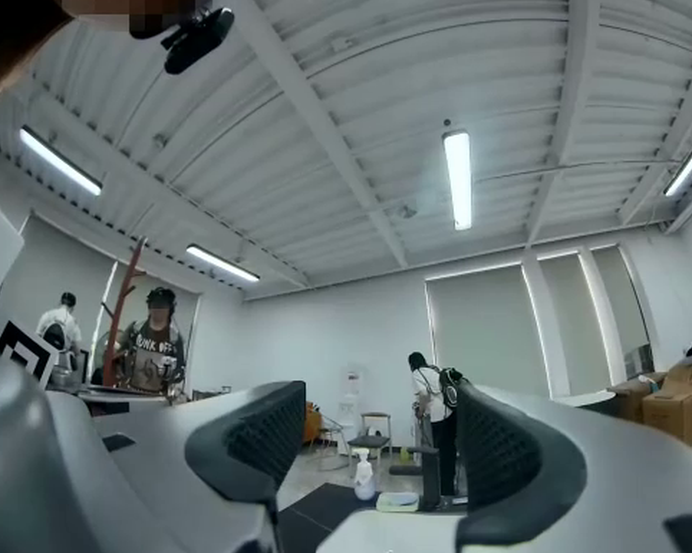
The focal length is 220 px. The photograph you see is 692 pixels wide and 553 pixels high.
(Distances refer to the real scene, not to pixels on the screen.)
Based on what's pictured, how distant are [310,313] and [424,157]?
3781mm

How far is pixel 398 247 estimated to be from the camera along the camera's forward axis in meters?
3.43

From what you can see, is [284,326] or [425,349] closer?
[425,349]

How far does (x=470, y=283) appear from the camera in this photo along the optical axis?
3509 millimetres

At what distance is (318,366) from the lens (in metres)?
4.17

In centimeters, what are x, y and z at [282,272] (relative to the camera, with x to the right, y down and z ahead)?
(-125.4, -8.3, 422.1)

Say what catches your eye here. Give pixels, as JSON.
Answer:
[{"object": "basin", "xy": [392, 550]}]

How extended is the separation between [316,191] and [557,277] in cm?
414.3

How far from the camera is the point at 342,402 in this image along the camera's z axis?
334.4 cm

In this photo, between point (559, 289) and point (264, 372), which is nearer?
point (559, 289)

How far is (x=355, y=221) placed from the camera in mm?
3108

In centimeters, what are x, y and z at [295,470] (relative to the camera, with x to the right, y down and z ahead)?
(-74.4, 256.8, 232.7)

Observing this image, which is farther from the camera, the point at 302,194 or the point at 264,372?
the point at 264,372

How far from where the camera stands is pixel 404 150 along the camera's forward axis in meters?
1.98

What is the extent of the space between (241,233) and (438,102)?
3221 millimetres

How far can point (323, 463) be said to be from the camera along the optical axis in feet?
8.56

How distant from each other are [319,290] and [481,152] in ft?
13.16

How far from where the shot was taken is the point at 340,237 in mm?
3496
